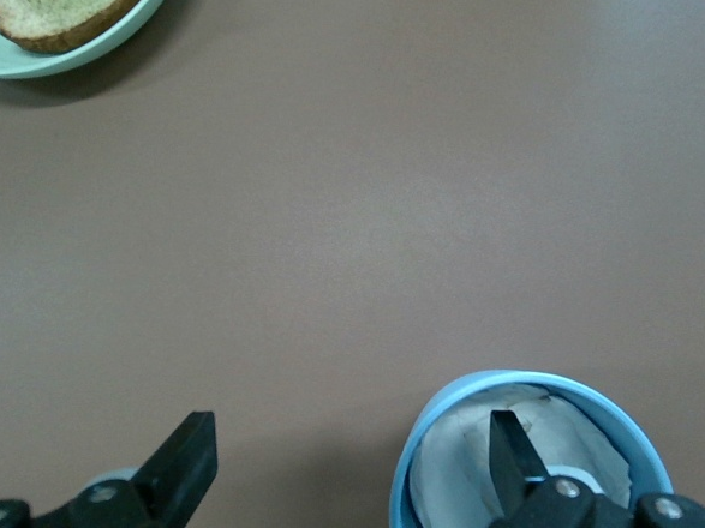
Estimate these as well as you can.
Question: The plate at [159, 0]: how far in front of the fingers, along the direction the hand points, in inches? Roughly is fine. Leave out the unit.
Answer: 5

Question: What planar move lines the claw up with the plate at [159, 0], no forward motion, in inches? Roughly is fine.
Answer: left: 5; up: 8

